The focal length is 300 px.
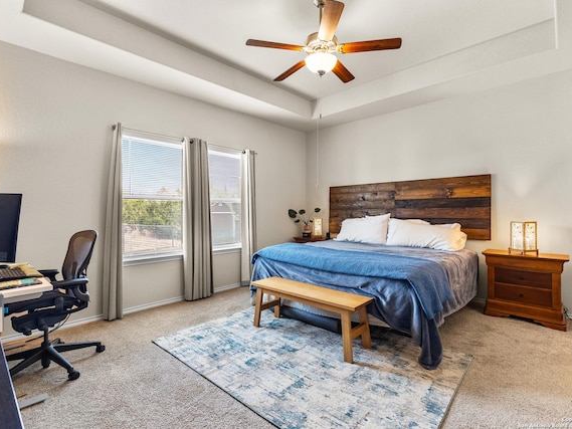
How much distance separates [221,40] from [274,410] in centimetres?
330

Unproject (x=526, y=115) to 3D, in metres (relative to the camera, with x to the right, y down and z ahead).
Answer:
(2.74, -1.14, 3.49)

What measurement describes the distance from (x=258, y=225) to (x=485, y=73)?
11.5ft

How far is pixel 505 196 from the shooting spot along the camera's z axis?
3649mm

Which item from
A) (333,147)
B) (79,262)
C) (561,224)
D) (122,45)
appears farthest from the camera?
(333,147)

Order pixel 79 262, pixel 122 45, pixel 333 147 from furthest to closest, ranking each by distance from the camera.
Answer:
pixel 333 147 > pixel 122 45 > pixel 79 262

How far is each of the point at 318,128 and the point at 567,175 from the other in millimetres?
3443

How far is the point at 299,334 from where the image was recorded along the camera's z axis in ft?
9.26

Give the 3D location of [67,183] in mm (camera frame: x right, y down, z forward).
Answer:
(-2198, -314, 3024)

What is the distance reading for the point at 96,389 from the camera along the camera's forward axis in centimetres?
198

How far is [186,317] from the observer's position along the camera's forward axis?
3.29m

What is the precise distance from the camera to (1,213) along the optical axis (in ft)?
6.12

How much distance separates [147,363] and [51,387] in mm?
589

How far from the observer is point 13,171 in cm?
271

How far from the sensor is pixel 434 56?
11.4 feet

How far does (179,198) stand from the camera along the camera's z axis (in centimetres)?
395

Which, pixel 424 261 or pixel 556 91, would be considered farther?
pixel 556 91

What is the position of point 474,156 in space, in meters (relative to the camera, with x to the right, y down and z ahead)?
(2.39, -0.74, 3.86)

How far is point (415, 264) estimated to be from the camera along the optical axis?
255 centimetres

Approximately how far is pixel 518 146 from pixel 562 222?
957 millimetres

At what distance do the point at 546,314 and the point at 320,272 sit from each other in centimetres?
226

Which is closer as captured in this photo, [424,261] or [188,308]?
[424,261]

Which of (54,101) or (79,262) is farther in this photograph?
(54,101)
